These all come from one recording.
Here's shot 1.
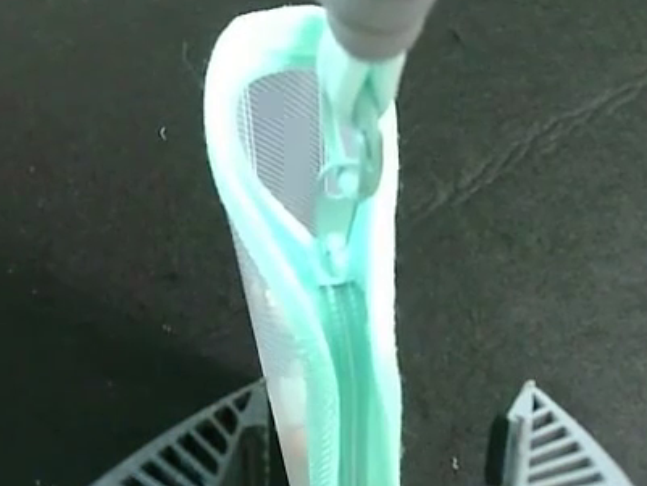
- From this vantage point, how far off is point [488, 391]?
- The camera is 14.5 inches from point [488, 391].
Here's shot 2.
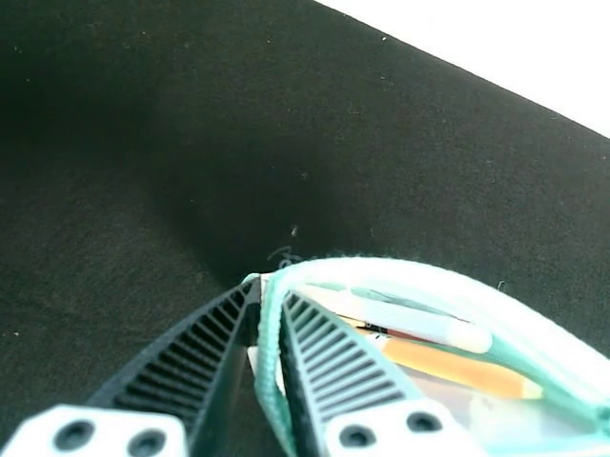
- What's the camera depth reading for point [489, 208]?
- 10.8 inches or so.
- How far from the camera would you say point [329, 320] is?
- Point [329, 320] sits about 4.3 inches away.
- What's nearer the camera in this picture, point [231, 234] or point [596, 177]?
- Point [231, 234] is closer to the camera.
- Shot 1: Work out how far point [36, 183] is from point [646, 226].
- Somewhere around 13.0 inches.
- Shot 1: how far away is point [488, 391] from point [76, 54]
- That's roughly 11.2 inches.
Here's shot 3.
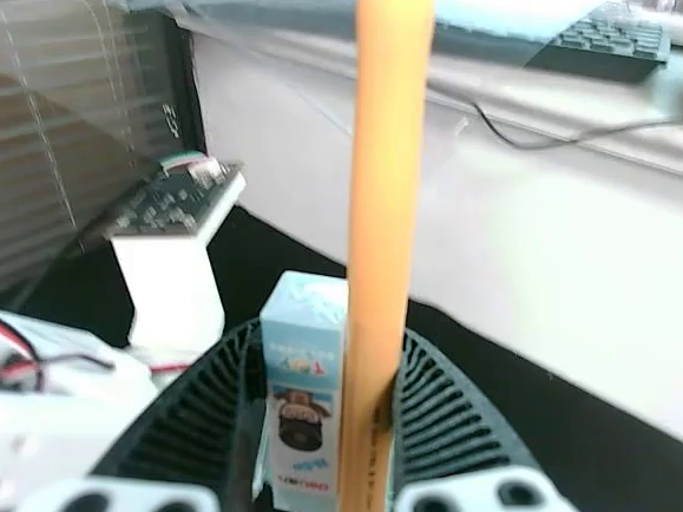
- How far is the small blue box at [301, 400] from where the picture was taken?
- It's about 4.7 inches away.
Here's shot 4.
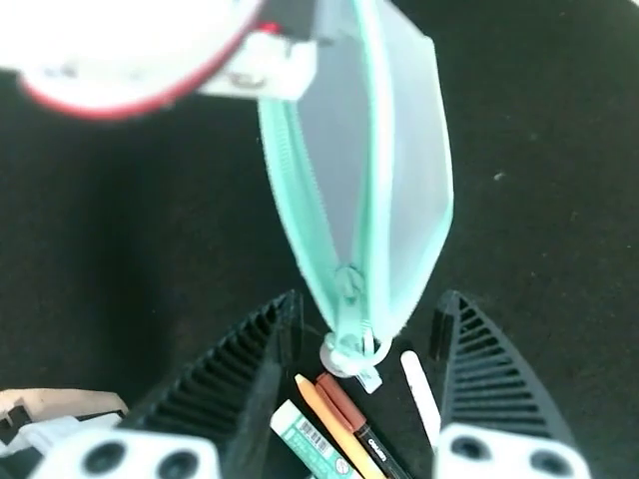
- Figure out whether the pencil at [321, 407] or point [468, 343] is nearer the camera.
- It's point [468, 343].
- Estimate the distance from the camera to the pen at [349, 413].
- Around 11.3 inches.
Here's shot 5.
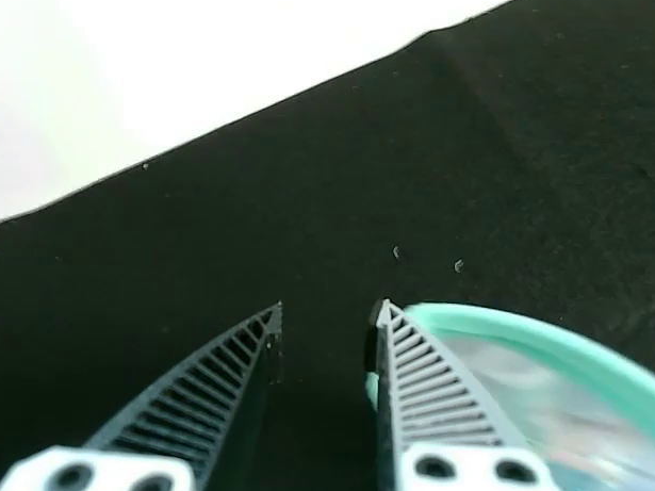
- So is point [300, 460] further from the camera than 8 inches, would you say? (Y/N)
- Y
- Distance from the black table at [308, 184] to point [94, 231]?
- About 6.2 inches.
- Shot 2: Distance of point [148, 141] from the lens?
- Looks like 9.3 inches.
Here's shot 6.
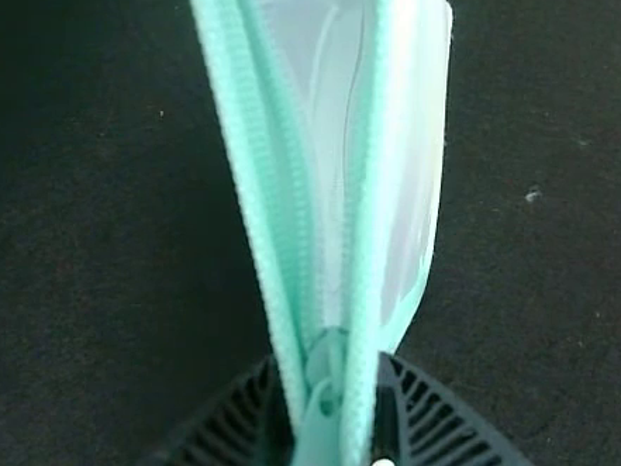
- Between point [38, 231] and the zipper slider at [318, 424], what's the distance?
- Roughly 8.5 inches in a straight line.
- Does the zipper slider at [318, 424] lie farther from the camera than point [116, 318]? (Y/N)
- N
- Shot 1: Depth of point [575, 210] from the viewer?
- I'd estimate 16.3 inches.
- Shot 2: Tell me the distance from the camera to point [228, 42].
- Looks like 9.7 inches.
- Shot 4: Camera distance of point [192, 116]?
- 14.1 inches.
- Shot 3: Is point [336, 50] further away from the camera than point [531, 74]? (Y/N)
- Y
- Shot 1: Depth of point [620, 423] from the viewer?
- Approximately 14.6 inches.
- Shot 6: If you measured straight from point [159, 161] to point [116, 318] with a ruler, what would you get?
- Just about 3.0 inches.
